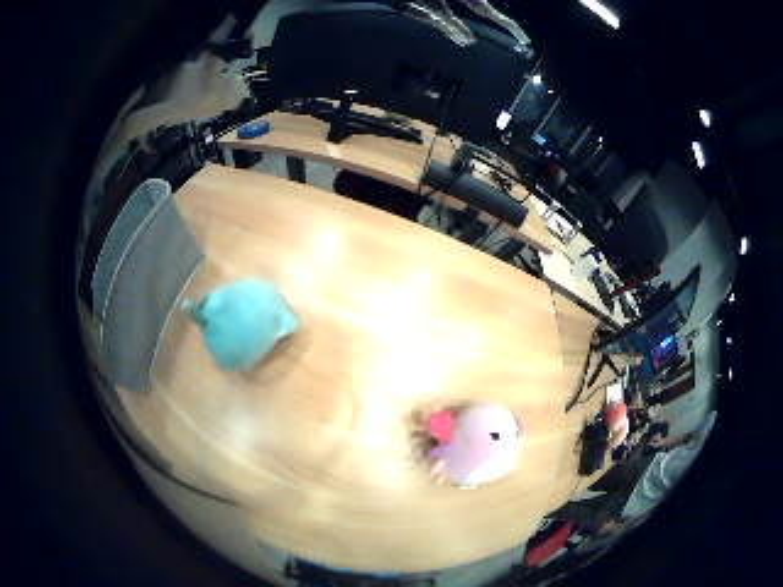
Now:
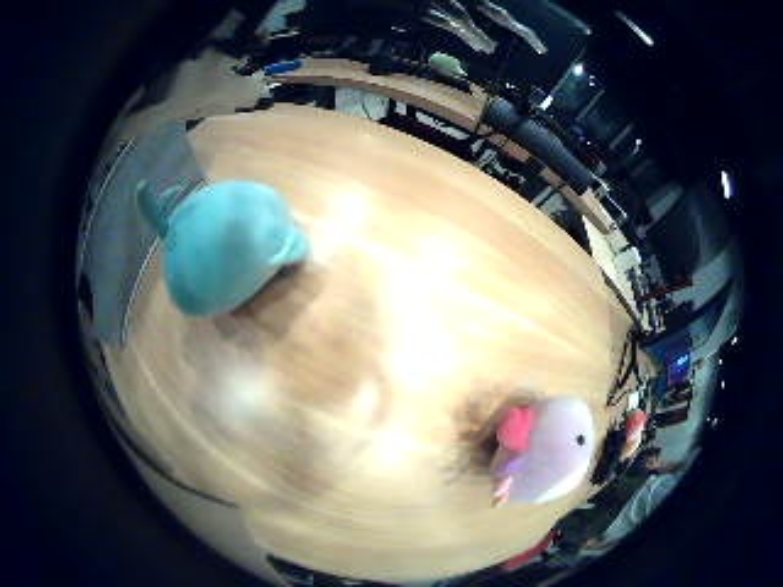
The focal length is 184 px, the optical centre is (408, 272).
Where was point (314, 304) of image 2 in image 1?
[305, 356]
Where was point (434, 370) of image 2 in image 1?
[387, 392]
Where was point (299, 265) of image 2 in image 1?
[293, 333]
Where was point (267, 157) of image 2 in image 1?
[253, 239]
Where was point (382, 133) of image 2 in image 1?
[342, 206]
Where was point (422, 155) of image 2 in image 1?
[374, 223]
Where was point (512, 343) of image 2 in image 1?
[449, 368]
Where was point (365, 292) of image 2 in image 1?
[336, 345]
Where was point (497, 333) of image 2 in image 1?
[435, 363]
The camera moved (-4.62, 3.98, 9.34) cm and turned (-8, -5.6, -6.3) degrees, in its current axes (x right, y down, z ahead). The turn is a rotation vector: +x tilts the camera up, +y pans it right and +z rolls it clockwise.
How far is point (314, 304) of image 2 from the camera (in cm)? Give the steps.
Same point in image 1: (305, 356)
Lens distortion: too large to triangulate
Depth by eye ~ 15.5 cm
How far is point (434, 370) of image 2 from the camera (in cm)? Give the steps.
Same point in image 1: (387, 392)
Lens distortion: too large to triangulate
Depth by eye ~ 16.0 cm
